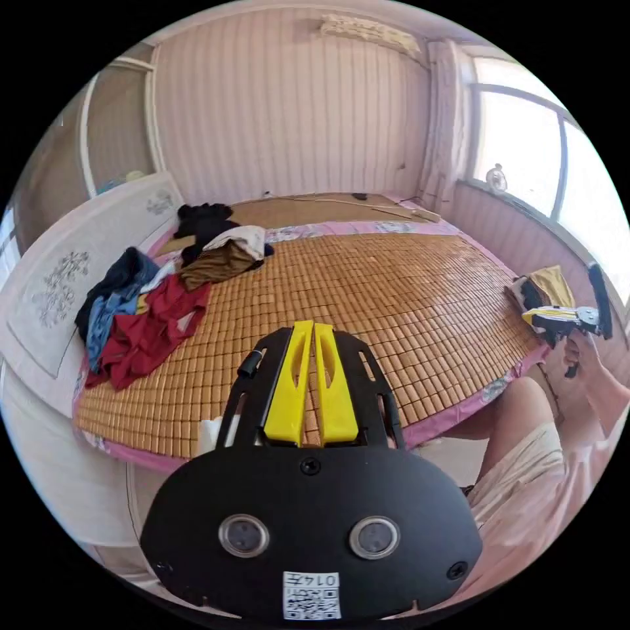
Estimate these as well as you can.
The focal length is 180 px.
camera to the point at <403, 184> distance pls
Report lengths in meters. Answer: 1.520m
camera to the point at <433, 315> distance pls
Report lengths in meters. Answer: 0.476m
camera to the point at <200, 263> distance pls
Report lengths in meters. Answer: 0.593m
